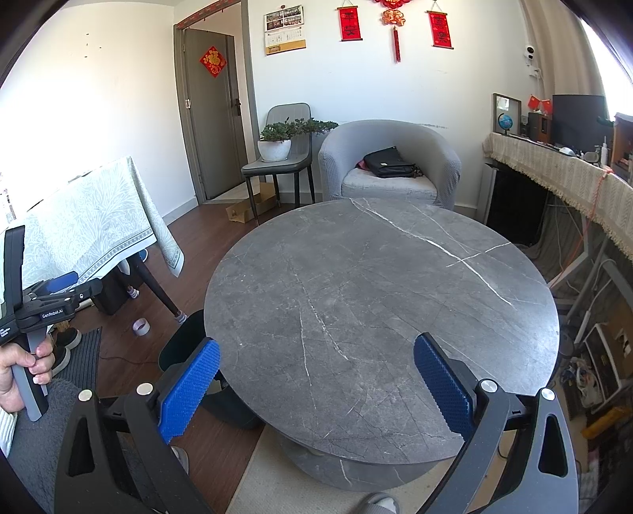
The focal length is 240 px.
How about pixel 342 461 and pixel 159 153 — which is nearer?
pixel 342 461

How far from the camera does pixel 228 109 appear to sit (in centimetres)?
224.8

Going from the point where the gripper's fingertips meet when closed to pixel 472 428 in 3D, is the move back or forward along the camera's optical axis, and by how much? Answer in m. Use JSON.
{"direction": "back", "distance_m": 0.077}

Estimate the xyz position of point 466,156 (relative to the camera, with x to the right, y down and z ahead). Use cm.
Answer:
(105.7, -77.3, 133.8)

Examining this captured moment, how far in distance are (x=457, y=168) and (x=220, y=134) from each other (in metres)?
2.433

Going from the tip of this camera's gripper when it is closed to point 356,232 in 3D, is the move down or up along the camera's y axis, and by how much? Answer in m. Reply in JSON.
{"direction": "up", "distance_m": 0.091}

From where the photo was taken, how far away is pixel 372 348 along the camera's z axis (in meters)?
0.203

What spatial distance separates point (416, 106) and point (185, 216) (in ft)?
7.221

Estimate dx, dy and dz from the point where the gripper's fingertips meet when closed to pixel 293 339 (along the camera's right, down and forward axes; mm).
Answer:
(-22, 31, 89)

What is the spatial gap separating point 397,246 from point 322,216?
16.2 centimetres

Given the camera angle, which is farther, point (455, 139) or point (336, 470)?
point (455, 139)

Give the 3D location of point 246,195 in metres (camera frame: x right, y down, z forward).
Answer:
(-0.709, -0.728, 2.341)

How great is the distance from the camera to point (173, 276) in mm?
1242

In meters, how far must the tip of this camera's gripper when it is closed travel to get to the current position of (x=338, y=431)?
0.083

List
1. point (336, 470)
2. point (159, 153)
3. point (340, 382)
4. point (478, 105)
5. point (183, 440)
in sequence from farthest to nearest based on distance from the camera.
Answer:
1. point (159, 153)
2. point (478, 105)
3. point (183, 440)
4. point (336, 470)
5. point (340, 382)

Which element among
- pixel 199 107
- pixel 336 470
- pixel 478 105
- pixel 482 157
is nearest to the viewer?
pixel 336 470

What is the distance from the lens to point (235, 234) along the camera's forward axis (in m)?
1.606

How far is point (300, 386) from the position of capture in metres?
0.178

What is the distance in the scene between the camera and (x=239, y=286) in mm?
290

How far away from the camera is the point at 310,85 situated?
54.64 inches

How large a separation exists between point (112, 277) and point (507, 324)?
1.510m

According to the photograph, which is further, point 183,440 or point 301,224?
point 183,440

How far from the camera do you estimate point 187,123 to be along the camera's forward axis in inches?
72.74

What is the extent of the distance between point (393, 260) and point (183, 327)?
534 mm

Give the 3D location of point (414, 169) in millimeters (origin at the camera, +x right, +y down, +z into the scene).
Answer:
(542, -537, 1193)

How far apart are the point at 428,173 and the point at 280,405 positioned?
1.331 m

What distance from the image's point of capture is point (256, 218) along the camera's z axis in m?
1.626
